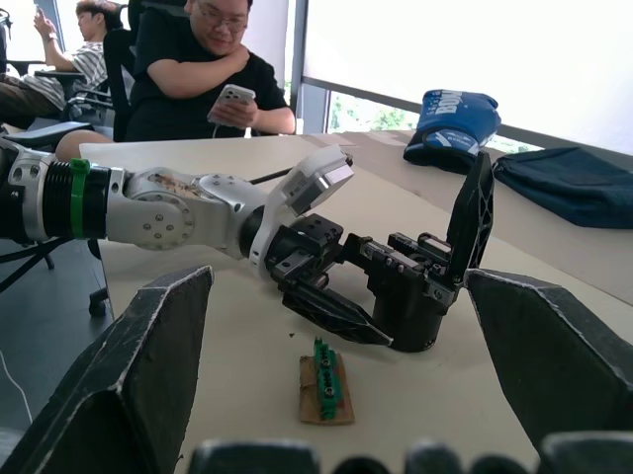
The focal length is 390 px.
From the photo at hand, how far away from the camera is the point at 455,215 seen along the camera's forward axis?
0.719 ft

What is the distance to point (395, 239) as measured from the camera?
10.66 inches

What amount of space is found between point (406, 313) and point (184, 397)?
18.6 cm

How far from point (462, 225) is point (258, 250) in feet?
0.455

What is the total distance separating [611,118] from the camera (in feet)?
2.611

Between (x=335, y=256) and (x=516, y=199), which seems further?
(x=516, y=199)

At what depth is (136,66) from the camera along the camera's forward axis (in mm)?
1188

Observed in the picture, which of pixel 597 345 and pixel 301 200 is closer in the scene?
pixel 597 345

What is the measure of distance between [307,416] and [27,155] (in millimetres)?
258

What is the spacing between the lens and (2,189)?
25.5cm

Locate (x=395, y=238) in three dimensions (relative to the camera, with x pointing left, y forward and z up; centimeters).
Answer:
(-5.4, 27.1, -0.3)

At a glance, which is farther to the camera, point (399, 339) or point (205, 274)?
point (399, 339)

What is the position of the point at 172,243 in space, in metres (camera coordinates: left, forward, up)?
(0.113, 0.301, -0.007)

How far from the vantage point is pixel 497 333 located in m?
0.091

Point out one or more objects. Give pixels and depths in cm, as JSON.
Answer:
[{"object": "seated person", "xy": [199, 69], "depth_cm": 113.2}]

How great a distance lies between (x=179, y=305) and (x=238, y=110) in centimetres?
87.1

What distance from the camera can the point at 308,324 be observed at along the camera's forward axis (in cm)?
27.6

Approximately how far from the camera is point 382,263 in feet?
0.821
